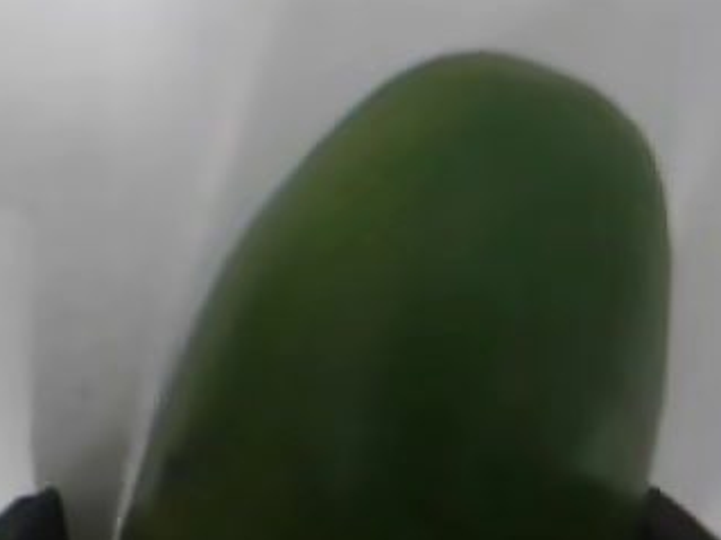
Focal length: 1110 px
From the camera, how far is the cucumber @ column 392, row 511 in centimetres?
9.5 cm
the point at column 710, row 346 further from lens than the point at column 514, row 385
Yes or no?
Yes
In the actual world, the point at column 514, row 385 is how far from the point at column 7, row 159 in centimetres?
5.6 cm
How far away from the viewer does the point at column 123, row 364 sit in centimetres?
11.9 cm
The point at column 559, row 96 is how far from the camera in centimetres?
10.6 cm
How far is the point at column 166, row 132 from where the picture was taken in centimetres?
11.1 cm
